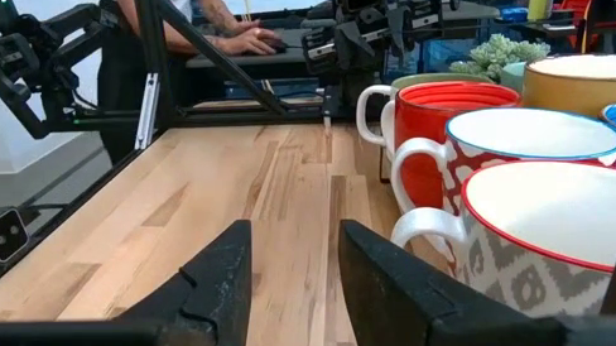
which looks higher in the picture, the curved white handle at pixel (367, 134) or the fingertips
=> In the picture, the curved white handle at pixel (367, 134) appears higher than the fingertips.
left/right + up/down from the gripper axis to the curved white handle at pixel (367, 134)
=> Shift 0.111 m to the right and 0.074 m down.
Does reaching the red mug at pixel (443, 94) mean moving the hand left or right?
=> right
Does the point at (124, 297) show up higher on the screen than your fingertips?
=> No.
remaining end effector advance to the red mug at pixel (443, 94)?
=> Approx. 0.245 m.
